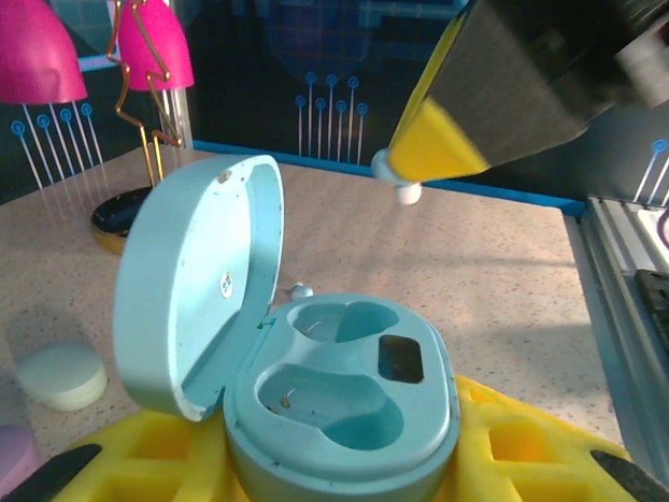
(1) Compute the depth difference, the surface at x=453, y=220 minus the surface at x=251, y=182. (Unit: cm) Roughly is fine. Digits only.
Solution: 46
(2) Depth of the surface at x=442, y=162 minus depth of the surface at x=247, y=388 (cm)? Roughly is fine. Digits only.
Solution: 9
(3) Which would the camera see as farther away: the surface at x=199, y=383 or the surface at x=470, y=324?
Solution: surface at x=470, y=324
(4) Range to the surface at x=525, y=47 (cm)? Roughly is fine. Digits only.
Solution: 13
